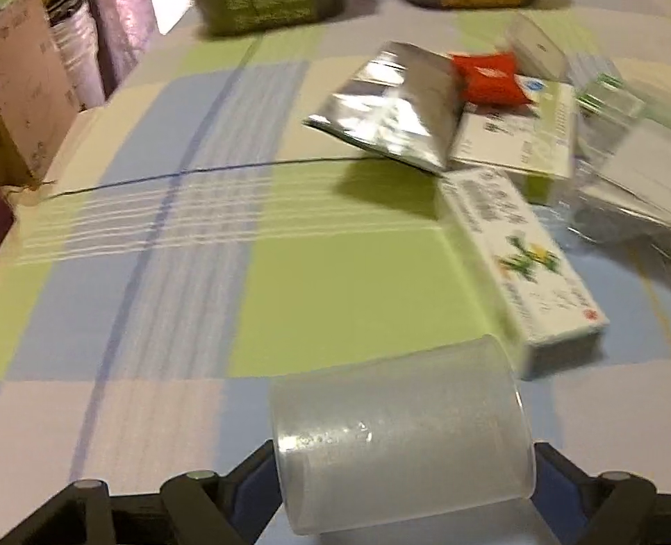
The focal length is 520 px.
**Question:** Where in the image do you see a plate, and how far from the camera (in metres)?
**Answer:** Plate not found

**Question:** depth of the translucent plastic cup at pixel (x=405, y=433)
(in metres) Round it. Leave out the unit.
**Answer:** 0.13

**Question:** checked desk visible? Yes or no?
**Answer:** Yes

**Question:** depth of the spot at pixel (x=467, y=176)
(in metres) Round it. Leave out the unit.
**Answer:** 0.28

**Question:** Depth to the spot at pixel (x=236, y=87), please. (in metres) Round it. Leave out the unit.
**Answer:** 0.44

